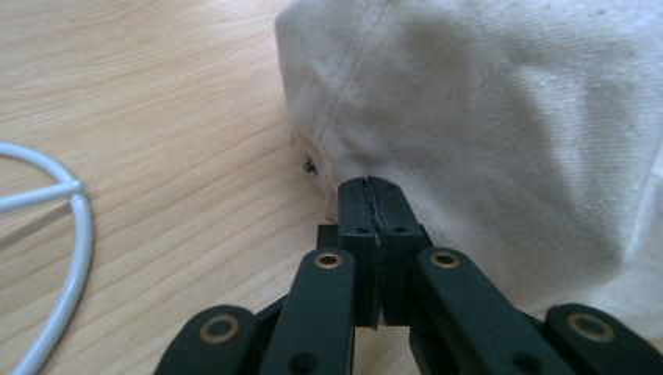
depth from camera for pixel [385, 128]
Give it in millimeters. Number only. 92
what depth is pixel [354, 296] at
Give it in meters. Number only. 0.063
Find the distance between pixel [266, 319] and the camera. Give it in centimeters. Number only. 6.8
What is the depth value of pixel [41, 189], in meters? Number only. 0.124
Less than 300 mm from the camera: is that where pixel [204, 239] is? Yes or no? Yes
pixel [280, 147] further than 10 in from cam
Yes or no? No
